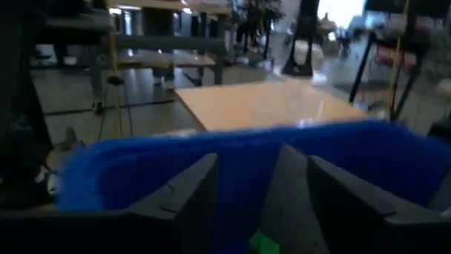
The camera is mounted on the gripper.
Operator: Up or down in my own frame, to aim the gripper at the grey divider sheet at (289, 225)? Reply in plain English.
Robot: In the gripper's own frame, pointing straight at the grey divider sheet at (289, 225) requires the gripper to move down.
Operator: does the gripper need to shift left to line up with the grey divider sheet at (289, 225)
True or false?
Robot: False
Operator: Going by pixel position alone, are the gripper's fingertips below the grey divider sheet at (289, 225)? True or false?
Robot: False.
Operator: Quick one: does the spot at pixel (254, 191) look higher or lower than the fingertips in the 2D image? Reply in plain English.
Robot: In the 2D image, the spot at pixel (254, 191) appears lower than the fingertips.
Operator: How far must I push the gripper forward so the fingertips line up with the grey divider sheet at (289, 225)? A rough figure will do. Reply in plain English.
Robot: To be level with the grey divider sheet at (289, 225), the gripper must still advance 17 centimetres.
